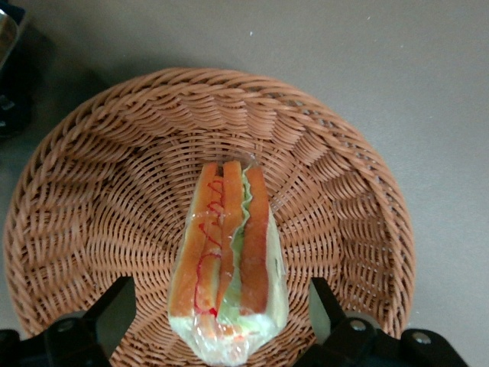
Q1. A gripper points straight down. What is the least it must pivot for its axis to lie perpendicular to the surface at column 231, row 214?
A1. 63 deg

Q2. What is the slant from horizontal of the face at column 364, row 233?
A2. 63 deg

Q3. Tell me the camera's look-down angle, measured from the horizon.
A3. 78 deg

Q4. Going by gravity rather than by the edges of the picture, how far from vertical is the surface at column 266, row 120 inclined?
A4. 31 deg

